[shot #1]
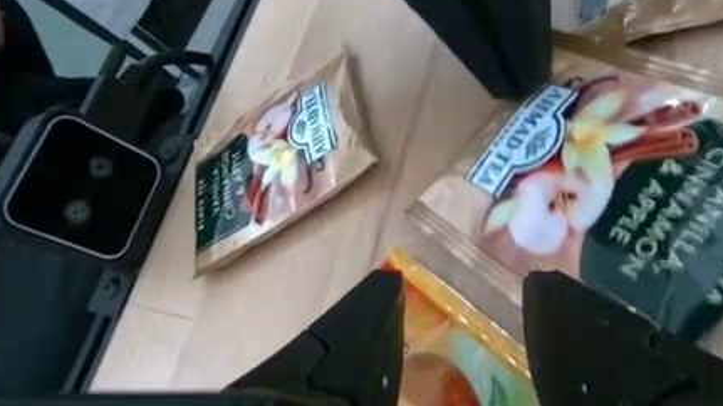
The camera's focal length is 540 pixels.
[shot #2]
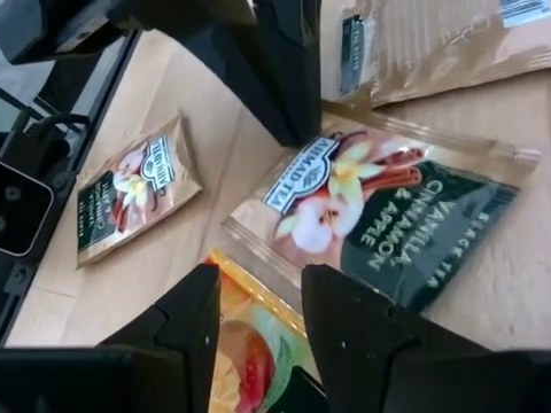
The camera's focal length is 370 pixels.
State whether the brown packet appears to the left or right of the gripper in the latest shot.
right
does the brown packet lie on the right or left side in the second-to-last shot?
right
